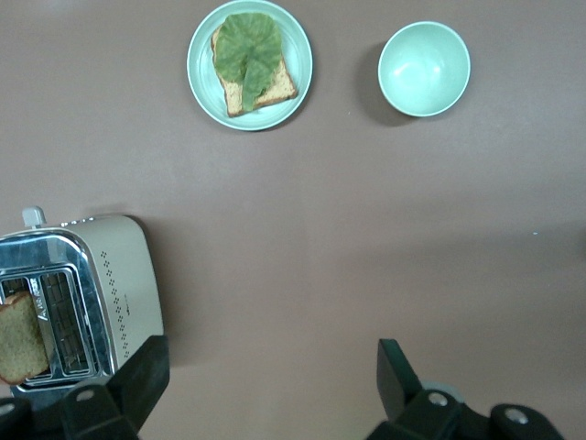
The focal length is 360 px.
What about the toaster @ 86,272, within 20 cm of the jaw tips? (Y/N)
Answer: N.
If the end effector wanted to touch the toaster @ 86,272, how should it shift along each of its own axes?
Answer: 25.9 cm to the left, 2.6 cm down and 28.7 cm forward.
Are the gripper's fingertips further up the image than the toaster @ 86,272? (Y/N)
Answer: N.
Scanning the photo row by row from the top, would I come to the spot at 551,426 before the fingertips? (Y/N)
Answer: N.
